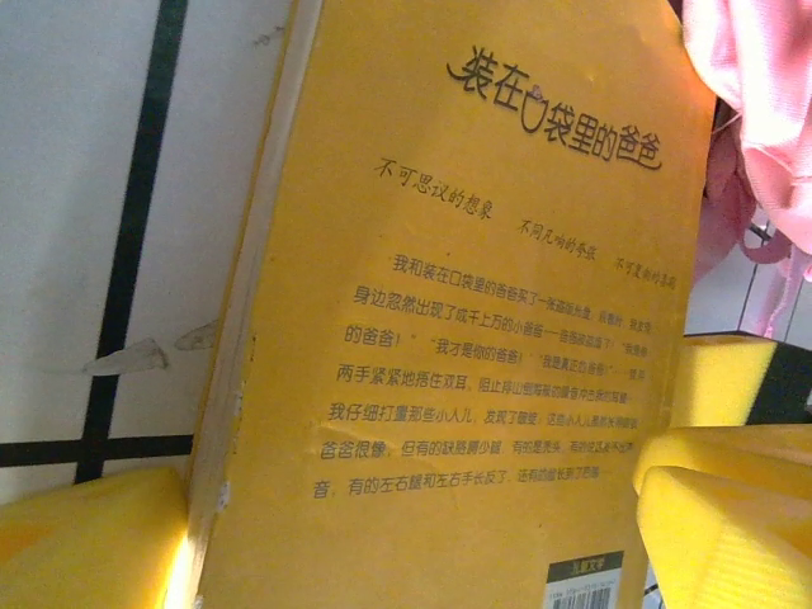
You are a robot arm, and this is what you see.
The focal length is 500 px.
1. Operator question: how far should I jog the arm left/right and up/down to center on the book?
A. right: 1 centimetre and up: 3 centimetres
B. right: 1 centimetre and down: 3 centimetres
A
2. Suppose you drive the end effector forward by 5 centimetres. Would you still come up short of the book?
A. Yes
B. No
B
